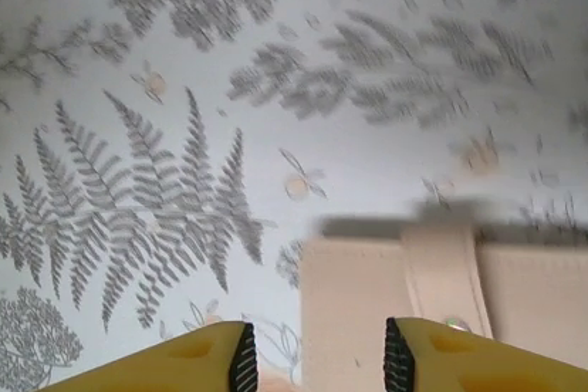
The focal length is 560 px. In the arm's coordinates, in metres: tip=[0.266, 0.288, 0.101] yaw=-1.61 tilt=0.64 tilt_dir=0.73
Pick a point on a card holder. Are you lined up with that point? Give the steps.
Card holder: pixel (565, 311)
Going straight down, the gripper lands at: (439, 253)
Error right in the picture ≈ 0.034 m
Error up in the picture ≈ -0.017 m
Picture right, in the arm's axes = (cos(yaw), sin(yaw)) = (cos(-1.61), sin(-1.61)) = (-0.039, -0.999)
Picture up, in the arm's axes = (-sin(yaw), cos(yaw)) = (0.999, -0.039)
Move = error right × picture right + error up × picture up = 0.034 × (-0.039, -0.999) + (-0.017) × (0.999, -0.039) = (-0.018, -0.033) m
Goal = tip + move = (0.266, 0.288) + (-0.018, -0.033) = (0.248, 0.255) m
Distance to move = √((-0.018)² + (-0.033)²) = 0.038 m
Lined up (within 0.02 m)? 0.038 ≥ 0.02, so no
